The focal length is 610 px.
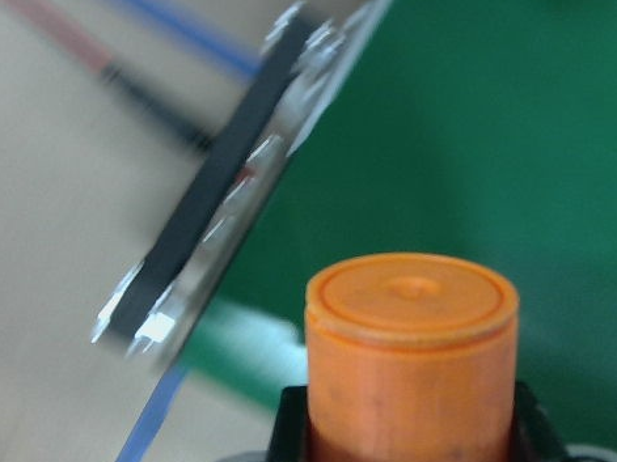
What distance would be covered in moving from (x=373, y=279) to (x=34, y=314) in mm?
187

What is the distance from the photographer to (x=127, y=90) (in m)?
0.253

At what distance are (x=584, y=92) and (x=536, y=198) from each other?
0.035m

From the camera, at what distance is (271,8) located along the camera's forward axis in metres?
0.245

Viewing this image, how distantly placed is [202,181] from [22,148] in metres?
0.097

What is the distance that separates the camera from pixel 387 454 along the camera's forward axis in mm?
117

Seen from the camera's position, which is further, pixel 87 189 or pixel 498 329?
pixel 87 189

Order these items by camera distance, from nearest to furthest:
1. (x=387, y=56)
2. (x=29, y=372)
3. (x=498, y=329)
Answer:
1. (x=498, y=329)
2. (x=387, y=56)
3. (x=29, y=372)

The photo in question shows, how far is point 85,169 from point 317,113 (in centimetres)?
12.1

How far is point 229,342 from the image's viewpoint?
19.4cm

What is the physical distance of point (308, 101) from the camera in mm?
203

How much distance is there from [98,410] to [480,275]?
0.203 m

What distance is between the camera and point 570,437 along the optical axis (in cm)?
19.5

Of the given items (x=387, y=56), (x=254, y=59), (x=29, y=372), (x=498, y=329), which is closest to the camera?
(x=498, y=329)

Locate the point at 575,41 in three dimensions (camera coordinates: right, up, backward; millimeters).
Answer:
(80, 57, -175)

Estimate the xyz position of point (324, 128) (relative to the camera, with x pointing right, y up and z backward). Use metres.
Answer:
(0.005, 0.031, -0.182)

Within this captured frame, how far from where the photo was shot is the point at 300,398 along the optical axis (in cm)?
14.2

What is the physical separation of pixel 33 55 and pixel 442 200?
17.8 cm

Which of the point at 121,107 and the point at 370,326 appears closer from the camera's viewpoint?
the point at 370,326

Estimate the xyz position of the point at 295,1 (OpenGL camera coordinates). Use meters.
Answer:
(-0.005, 0.093, -0.244)

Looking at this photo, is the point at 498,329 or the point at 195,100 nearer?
the point at 498,329

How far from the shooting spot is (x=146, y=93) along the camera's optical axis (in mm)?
253

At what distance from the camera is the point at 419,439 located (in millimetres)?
115
